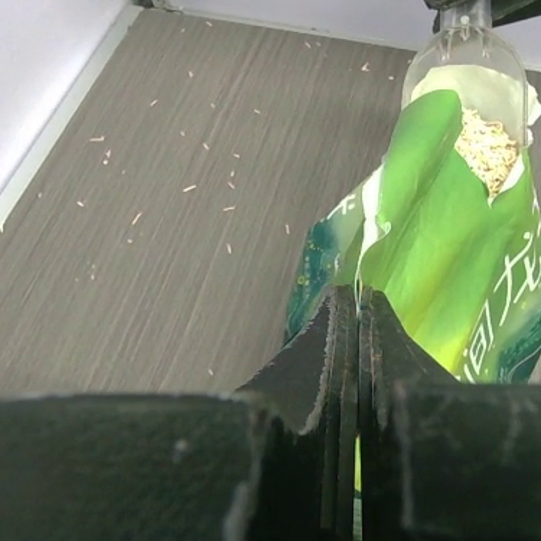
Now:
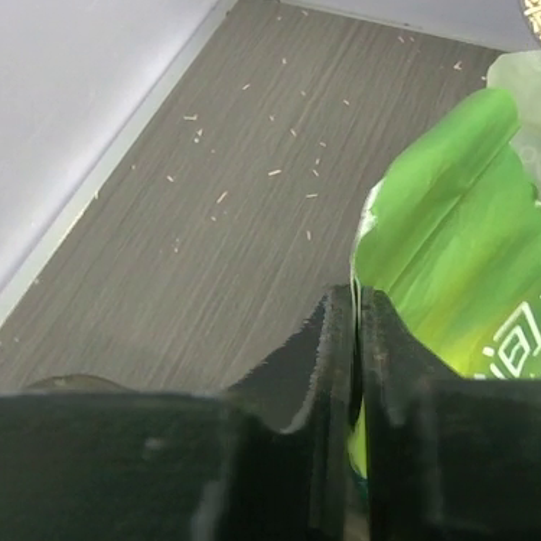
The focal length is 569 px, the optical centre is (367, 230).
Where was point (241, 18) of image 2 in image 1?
[143, 32]
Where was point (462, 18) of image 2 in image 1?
[366, 19]
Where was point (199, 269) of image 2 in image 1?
[119, 294]
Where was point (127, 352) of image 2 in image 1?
[49, 388]
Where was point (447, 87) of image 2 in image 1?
[357, 89]
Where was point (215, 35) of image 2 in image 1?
[117, 51]
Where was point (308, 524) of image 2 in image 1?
on the gripper
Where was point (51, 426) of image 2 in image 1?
on the gripper
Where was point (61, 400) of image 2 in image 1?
on the gripper
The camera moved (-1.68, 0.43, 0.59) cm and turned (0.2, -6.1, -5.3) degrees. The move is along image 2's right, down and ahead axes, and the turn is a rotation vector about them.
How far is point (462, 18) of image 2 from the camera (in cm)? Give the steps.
Match in image 1: (366, 19)
Lens distortion: small
With the camera's turn undone = (366, 19) rotated by (-0.2, 6.1, 5.3) degrees = (446, 23)
Parallax in x = 446 - 462 = -16 px
Pixels from centre = 446 - 367 = 79 px
Depth = (focal length × move right - pixels from centre × move ahead) / parallax = (569 × (-1.68) - 79 × 0.59) / (-16) = (-955.92 - 46.61) / (-16) = -1002.53 / (-16) = 62.7 cm
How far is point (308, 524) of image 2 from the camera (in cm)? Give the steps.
Match in image 1: it moves with the camera, so can't triangulate
Depth by eye ≈ 5.7 cm
